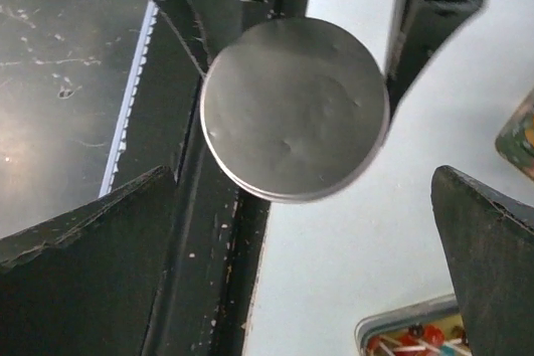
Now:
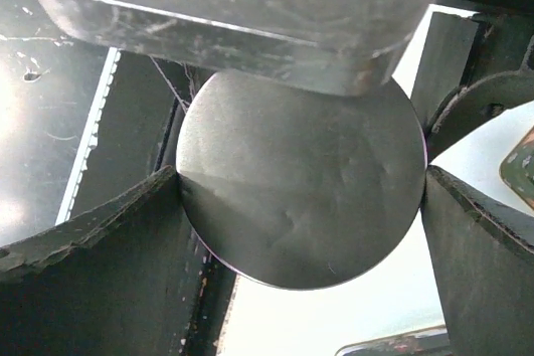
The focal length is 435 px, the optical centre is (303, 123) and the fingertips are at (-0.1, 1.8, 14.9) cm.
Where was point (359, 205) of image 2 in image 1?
[338, 131]
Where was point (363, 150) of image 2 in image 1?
[338, 91]
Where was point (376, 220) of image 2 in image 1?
[352, 140]
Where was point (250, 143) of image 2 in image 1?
[253, 94]
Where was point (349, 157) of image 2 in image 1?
[328, 97]
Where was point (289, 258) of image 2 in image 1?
[289, 174]
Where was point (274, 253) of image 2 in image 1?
[277, 172]
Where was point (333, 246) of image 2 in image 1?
[322, 161]
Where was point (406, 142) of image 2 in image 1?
[370, 83]
